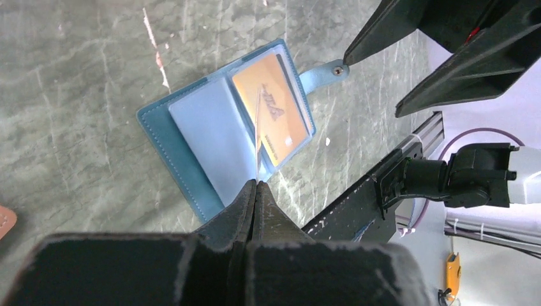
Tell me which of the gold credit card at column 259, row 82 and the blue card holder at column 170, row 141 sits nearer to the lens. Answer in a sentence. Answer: Between the gold credit card at column 259, row 82 and the blue card holder at column 170, row 141, the one more in the foreground is the blue card holder.
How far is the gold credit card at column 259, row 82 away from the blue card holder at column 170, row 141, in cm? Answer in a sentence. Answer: Between the gold credit card at column 259, row 82 and the blue card holder at column 170, row 141, the distance is 9.1 centimetres.
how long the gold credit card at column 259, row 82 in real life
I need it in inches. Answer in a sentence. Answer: In the real world, the longest dimension of the gold credit card at column 259, row 82 is about 3.4 inches.
